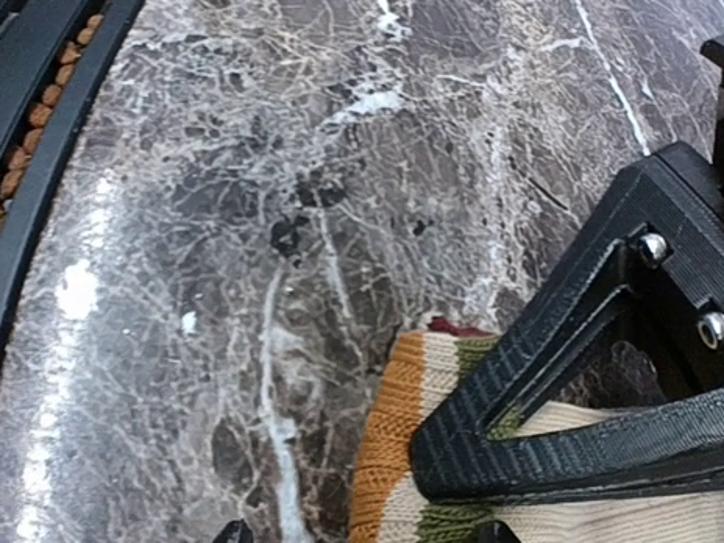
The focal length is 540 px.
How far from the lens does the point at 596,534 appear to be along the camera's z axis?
0.402 ft

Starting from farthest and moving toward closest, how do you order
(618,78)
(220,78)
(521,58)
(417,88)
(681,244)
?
(618,78), (521,58), (417,88), (220,78), (681,244)

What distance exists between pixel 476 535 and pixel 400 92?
13.3cm

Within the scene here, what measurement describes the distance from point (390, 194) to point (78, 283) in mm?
87

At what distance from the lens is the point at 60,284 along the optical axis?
0.11 metres

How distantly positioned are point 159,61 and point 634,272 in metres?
0.14

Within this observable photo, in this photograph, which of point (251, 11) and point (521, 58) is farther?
point (521, 58)

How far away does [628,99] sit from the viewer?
0.705ft

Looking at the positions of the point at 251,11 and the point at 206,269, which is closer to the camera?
the point at 206,269

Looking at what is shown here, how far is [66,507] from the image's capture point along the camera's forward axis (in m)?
0.09

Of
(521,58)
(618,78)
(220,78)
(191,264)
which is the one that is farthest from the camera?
(618,78)

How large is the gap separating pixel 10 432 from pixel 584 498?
0.12 m

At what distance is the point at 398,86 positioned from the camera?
0.17m

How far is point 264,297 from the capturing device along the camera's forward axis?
12.6 cm

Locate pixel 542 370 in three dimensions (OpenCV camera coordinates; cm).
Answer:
(3.7, 2.0, 10.4)

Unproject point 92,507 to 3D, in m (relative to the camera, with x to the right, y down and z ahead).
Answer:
(-0.057, 0.050, 0.095)

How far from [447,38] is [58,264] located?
15.5 centimetres

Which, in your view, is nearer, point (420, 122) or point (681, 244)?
point (681, 244)

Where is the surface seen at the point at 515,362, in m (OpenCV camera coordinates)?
(0.030, 0.018, 0.100)

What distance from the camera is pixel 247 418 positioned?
0.11 meters

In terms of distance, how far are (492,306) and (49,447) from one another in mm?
118

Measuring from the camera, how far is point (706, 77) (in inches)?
10.36

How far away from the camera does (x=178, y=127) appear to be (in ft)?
0.45
